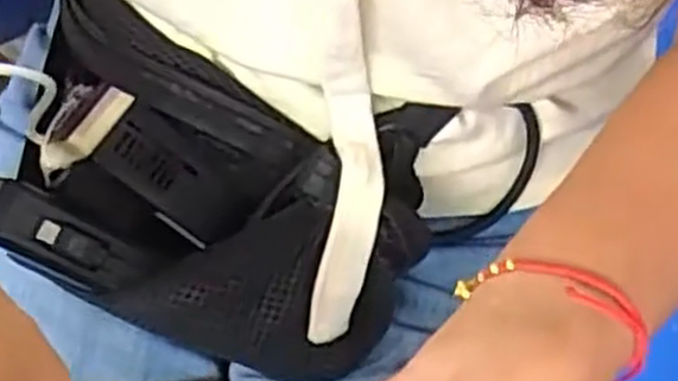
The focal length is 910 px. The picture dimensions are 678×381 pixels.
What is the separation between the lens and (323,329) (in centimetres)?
37.7

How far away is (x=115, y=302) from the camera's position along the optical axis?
37.0cm

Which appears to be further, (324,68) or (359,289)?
(359,289)

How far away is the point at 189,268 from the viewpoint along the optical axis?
14.34 inches

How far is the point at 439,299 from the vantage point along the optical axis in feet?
1.336

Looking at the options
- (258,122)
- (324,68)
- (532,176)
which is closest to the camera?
(324,68)

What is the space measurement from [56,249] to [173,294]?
0.049 m

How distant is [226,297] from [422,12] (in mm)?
150

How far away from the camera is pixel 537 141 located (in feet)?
1.299

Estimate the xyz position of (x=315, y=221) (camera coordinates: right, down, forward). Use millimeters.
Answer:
(-9, 12, 363)

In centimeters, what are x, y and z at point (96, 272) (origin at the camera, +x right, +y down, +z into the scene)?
(-9.3, 3.2, 35.8)

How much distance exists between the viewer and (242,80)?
1.184 ft

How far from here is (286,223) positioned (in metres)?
0.363

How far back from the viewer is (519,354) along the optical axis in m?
0.224

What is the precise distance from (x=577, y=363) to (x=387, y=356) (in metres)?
0.186

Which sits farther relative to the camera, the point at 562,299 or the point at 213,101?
the point at 213,101

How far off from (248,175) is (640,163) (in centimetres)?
16.1

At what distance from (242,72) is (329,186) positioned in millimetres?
62

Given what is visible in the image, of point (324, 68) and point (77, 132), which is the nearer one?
point (324, 68)

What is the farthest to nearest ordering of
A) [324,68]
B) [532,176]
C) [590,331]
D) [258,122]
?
[532,176], [258,122], [324,68], [590,331]

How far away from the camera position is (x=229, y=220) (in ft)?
1.248

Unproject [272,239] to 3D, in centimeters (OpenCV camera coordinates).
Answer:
(-2.6, 1.9, 36.4)

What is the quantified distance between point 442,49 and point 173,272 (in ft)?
0.470
